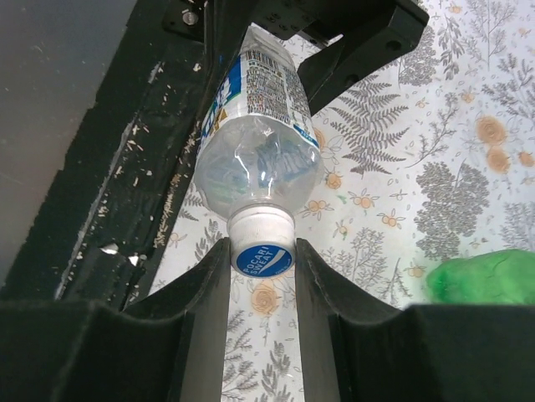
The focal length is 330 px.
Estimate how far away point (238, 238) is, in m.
0.14
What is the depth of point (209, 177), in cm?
16.3
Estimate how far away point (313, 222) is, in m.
0.36
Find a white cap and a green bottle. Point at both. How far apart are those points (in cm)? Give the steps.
White cap: at (261, 230), depth ≈ 14.0 cm
Green bottle: at (500, 276), depth ≈ 25.2 cm
Difference in the image plane ≈ 18.9 cm
Depth difference = 25.2 − 14.0 = 11.2 cm
Straight-line distance = √(difference in the image plane² + depth difference²) = √(18.9² + 11.2²) = 22.0 cm
